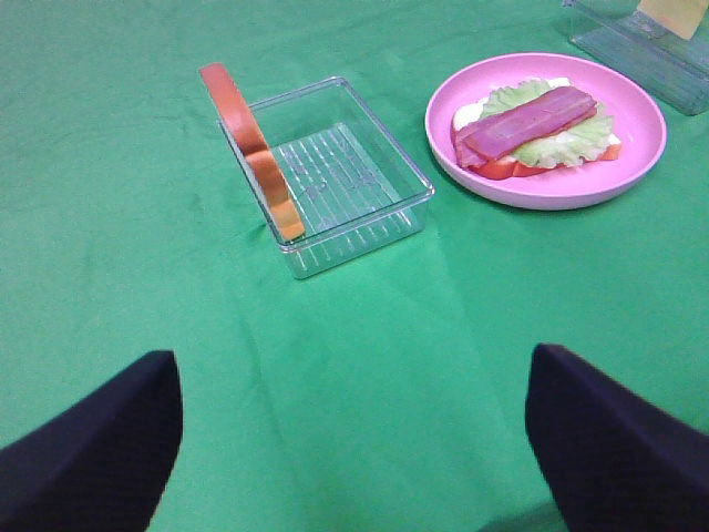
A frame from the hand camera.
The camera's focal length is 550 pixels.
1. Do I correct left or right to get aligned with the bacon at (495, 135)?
right
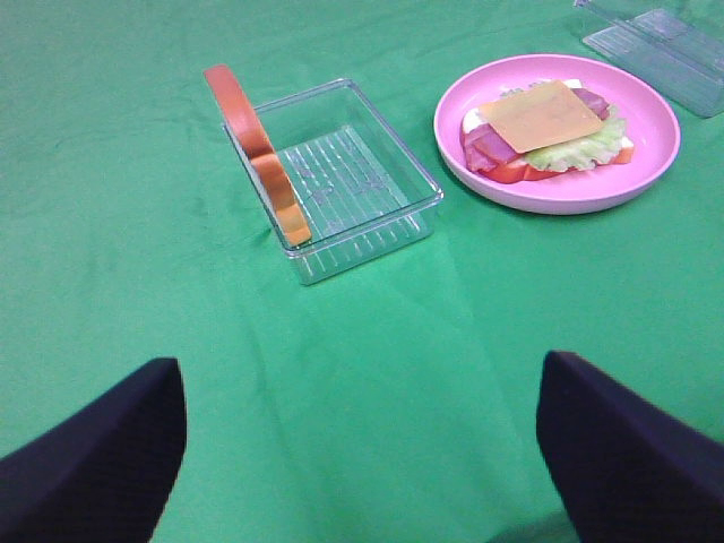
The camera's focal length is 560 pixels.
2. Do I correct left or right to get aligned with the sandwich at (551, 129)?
right
